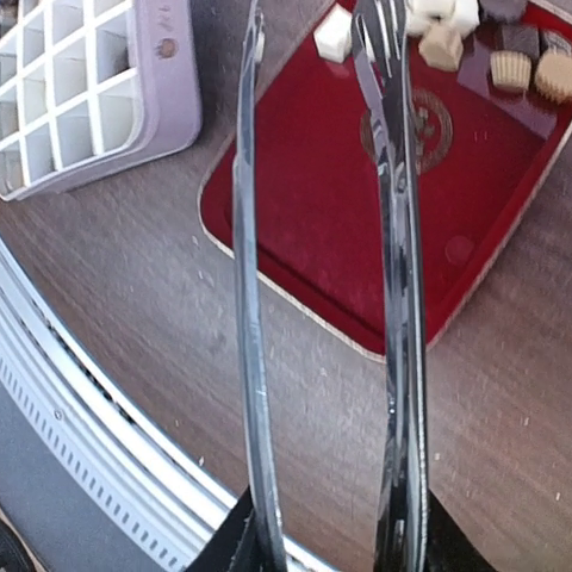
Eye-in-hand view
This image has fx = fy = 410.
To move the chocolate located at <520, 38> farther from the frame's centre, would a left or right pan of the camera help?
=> left
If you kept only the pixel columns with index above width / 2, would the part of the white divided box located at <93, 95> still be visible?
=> no
